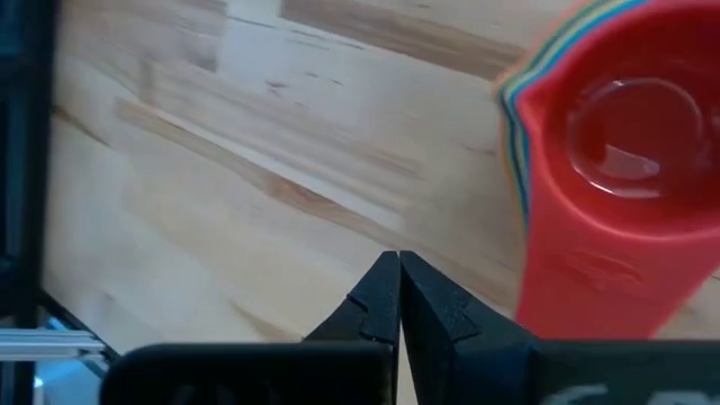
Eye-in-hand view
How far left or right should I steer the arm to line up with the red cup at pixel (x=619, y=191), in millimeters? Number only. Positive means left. -74
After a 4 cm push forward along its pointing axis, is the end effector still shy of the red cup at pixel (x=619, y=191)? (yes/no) no
